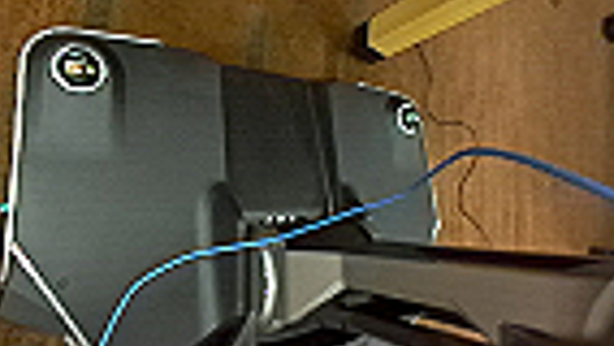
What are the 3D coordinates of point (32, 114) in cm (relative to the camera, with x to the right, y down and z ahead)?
(-29.3, -6.3, 42.0)

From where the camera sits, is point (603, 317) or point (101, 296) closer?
point (603, 317)

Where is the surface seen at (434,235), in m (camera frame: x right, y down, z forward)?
(0.238, 0.117, 0.733)

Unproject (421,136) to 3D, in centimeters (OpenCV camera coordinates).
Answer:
(22.2, -7.2, 75.6)

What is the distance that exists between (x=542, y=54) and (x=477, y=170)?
2.550 feet

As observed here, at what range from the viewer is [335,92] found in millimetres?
664

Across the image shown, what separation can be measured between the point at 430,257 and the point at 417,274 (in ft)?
0.06

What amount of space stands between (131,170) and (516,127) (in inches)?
58.53

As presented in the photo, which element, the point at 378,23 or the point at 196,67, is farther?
the point at 378,23

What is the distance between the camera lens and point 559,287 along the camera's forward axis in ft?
0.74

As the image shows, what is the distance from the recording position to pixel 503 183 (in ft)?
4.70

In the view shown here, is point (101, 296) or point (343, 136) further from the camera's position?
point (343, 136)

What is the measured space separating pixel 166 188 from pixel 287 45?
0.59 metres

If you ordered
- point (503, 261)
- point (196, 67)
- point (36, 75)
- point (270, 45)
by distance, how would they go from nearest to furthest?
point (503, 261) → point (36, 75) → point (196, 67) → point (270, 45)

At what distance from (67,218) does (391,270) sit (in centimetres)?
34.5

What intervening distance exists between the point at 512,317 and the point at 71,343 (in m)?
0.42

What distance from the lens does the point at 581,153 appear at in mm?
1832

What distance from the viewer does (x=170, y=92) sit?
19.69 inches

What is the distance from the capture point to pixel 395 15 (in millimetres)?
941

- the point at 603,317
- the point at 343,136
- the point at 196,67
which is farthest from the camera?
the point at 343,136

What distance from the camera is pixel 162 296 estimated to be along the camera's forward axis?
46.2cm

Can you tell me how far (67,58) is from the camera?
44.1 centimetres

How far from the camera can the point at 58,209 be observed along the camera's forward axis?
0.42m
